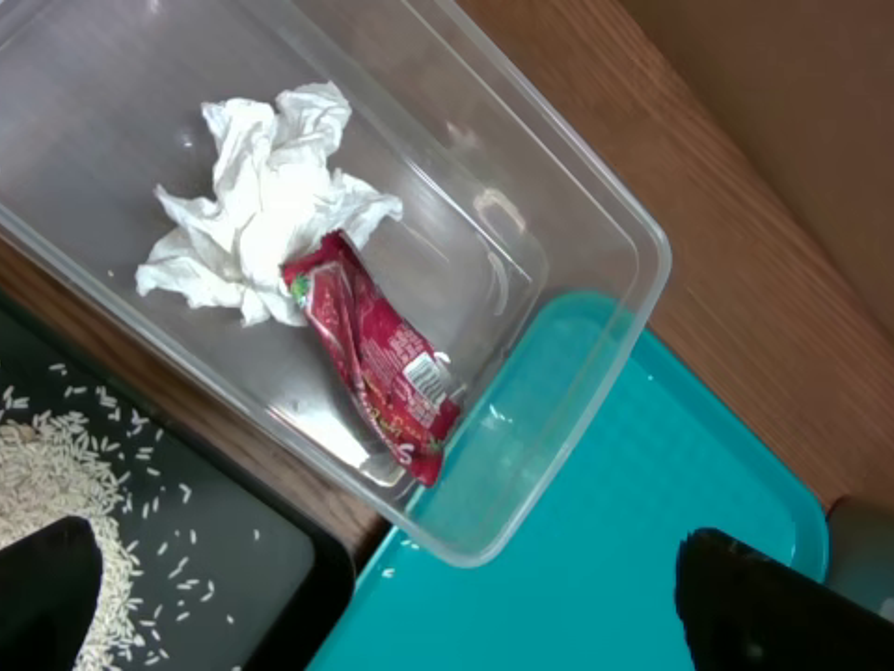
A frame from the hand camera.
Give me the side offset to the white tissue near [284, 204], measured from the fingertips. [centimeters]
Probably 4.9 centimeters to the left.

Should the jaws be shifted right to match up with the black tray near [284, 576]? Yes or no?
no

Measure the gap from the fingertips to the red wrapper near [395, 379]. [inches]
Close to 8.9 inches.

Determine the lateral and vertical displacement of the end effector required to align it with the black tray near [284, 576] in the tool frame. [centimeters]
Aligning the claw with the black tray near [284, 576] in gripper coordinates takes 5.6 centimeters to the left and 18.0 centimeters down.

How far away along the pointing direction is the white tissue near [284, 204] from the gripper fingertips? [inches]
Roughly 8.0 inches.

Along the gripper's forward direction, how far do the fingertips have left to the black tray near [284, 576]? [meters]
0.158 meters in the pointing direction.

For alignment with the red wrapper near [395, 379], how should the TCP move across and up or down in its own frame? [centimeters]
Move 0.2 centimeters to the right and 8.8 centimeters down.

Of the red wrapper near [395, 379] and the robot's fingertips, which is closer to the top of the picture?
The red wrapper near [395, 379] is nearer the top of the picture than the robot's fingertips.

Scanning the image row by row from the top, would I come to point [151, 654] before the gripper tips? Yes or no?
No.

